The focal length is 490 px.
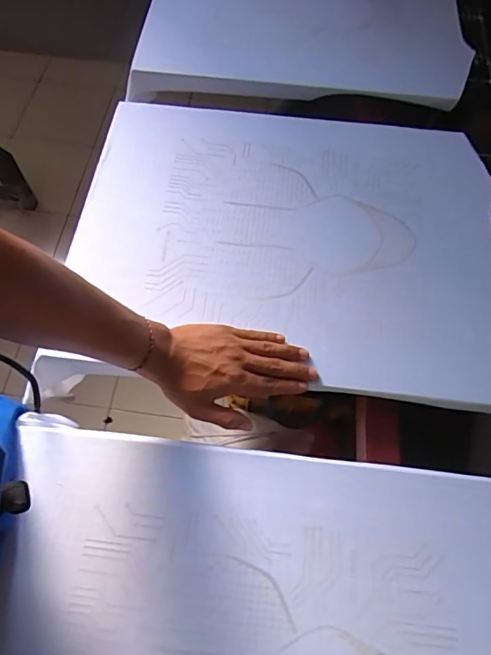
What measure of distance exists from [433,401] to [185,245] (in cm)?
34.4

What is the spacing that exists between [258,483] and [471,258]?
38.4 centimetres

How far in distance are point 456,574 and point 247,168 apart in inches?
20.71

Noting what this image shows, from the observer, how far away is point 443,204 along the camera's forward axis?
2.146 feet

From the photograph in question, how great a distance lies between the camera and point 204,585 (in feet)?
1.583

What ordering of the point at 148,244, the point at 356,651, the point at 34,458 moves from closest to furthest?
1. the point at 356,651
2. the point at 34,458
3. the point at 148,244

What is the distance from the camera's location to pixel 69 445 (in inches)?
20.65

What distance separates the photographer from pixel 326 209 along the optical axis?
65.2cm

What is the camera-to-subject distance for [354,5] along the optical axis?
818 millimetres

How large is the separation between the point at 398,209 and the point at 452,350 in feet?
0.664

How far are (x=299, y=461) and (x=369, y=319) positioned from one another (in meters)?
0.191

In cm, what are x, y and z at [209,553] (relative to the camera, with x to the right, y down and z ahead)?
(-3.3, 20.9, 49.1)

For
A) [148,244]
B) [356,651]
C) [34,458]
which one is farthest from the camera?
[148,244]

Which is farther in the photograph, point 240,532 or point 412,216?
point 412,216

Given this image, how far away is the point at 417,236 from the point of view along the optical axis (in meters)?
0.647

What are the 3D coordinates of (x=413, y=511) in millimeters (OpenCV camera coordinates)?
(164, 176, 505)

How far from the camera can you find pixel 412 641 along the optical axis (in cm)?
47.0

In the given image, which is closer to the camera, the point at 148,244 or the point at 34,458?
the point at 34,458

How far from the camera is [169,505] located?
19.92 inches

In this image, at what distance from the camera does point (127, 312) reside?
1.542 ft

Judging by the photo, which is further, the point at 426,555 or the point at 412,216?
the point at 412,216

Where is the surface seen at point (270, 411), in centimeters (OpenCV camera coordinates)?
(5.6, 18.3, 114.8)

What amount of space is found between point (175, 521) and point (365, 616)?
7.53 inches
